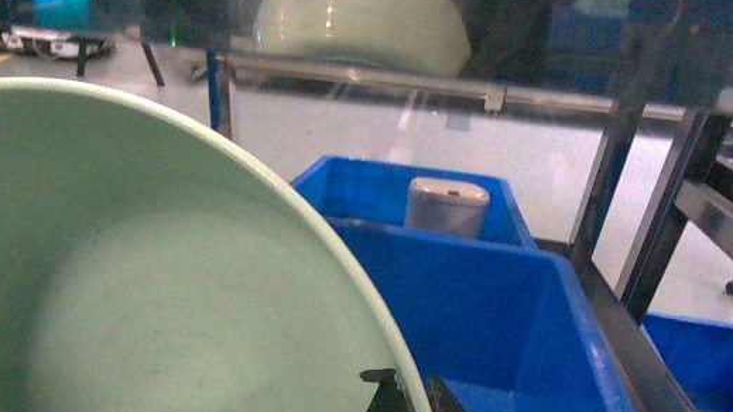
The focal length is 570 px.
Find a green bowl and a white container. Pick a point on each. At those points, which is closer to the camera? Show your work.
Green bowl: at (109, 364), depth ≈ 12.3 cm
White container: at (447, 206), depth ≈ 88.1 cm
Comparison: 12.3 < 88.1
Closer: green bowl
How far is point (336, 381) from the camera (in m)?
0.11
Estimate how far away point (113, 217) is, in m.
0.11
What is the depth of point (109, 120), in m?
0.08
